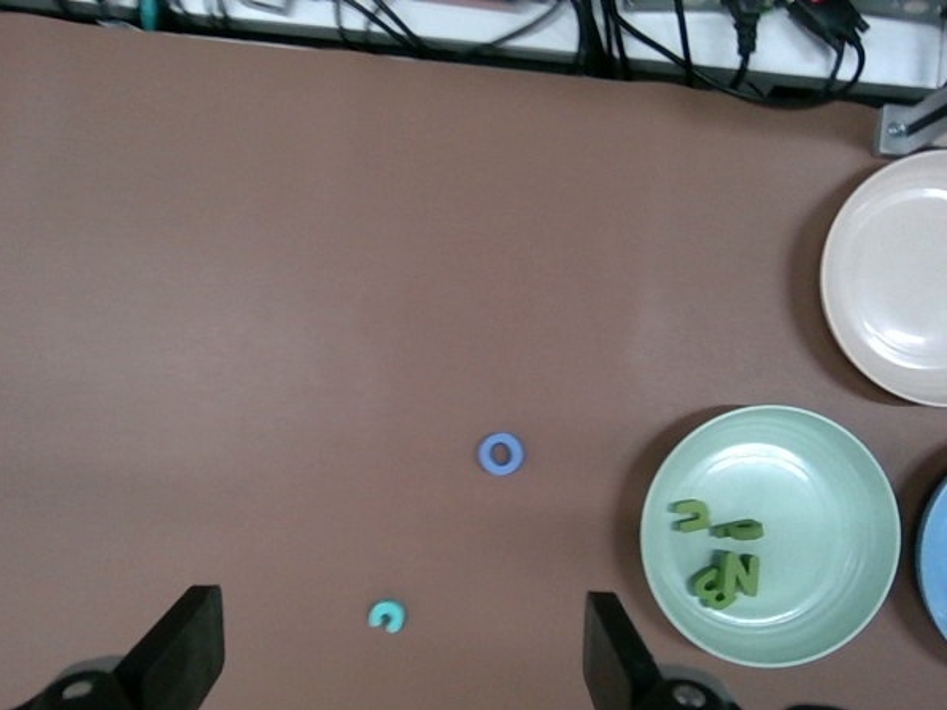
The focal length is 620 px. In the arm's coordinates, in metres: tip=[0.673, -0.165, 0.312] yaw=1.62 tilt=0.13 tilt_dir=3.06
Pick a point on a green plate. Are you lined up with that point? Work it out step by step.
Green plate: at (836, 478)
Spot straight below the gripper: (424, 485)
Gap right in the picture: about 0.320 m
Gap up in the picture: about 0.000 m
Picture right, in the arm's axes = (cos(yaw), sin(yaw)) = (cos(1.62), sin(1.62)) = (-0.049, 0.999)
Picture up, in the arm's axes = (-sin(yaw), cos(yaw)) = (-0.999, -0.049)
Move = gap right * picture right + gap up * picture up = 0.320 * (-0.049, 0.999) + 0.000 * (-0.999, -0.049) = (-0.016, 0.320) m
New position = tip + move = (0.673, -0.165) + (-0.016, 0.320) = (0.657, 0.155) m
Distance to move = sqrt((-0.016)^2 + 0.320^2) = 0.320 m
Lined up (within 0.02 m)? 0.320 >= 0.02, so no
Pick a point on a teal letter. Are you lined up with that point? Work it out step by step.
Teal letter: at (390, 617)
Spot straight below the gripper: (424, 485)
Gap right in the picture: about -0.029 m
Gap up in the picture: about -0.103 m
Picture right, in the arm's axes = (cos(yaw), sin(yaw)) = (cos(1.62), sin(1.62)) = (-0.049, 0.999)
Picture up, in the arm's axes = (-sin(yaw), cos(yaw)) = (-0.999, -0.049)
Move = gap right * picture right + gap up * picture up = -0.029 * (-0.049, 0.999) + (-0.103) * (-0.999, -0.049) = (0.104, -0.024) m
New position = tip + move = (0.673, -0.165) + (0.104, -0.024) = (0.777, -0.189) m
Distance to move = sqrt(0.104^2 + (-0.024)^2) = 0.107 m
Lined up (within 0.02 m)? 0.107 >= 0.02, so no
